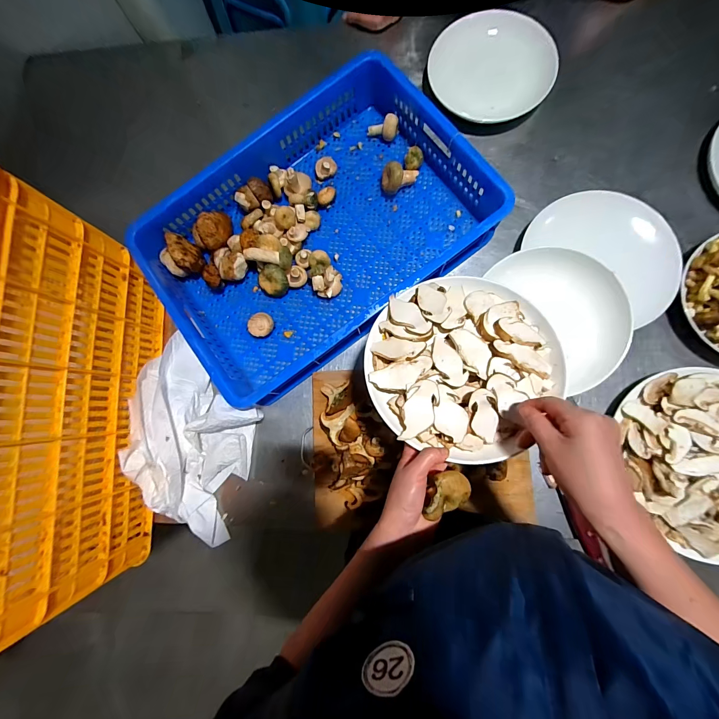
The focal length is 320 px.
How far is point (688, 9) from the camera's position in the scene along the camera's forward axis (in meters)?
0.662

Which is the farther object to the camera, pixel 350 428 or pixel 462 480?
pixel 350 428

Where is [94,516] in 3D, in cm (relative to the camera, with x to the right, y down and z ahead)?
(-41.5, 24.5, 49.4)

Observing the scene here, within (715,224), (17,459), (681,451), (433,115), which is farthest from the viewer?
(715,224)

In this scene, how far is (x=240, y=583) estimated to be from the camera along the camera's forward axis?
1566 millimetres

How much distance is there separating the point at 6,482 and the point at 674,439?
36.64 inches

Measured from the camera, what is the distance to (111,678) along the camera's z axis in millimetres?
1302

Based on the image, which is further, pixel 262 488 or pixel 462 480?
pixel 262 488

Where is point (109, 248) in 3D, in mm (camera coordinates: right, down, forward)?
(-420, -185, 528)

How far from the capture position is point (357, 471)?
51.8 centimetres

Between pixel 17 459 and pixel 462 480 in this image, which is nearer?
pixel 462 480

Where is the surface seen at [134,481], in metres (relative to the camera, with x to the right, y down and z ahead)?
(-0.387, 0.211, 0.544)

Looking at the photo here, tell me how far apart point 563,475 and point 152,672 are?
6.489ft

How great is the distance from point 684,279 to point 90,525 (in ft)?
3.513

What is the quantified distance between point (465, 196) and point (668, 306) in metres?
0.409

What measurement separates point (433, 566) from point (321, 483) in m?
0.353

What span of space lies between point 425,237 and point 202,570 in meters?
1.757

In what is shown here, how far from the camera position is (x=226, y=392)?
0.518 metres

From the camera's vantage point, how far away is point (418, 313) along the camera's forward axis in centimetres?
41.8

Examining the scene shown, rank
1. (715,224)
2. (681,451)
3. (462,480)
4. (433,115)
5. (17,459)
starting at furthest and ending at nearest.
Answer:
(715,224), (433,115), (681,451), (17,459), (462,480)

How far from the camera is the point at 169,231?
1.938ft

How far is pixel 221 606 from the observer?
1.517m

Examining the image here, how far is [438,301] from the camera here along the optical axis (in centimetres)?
42.2
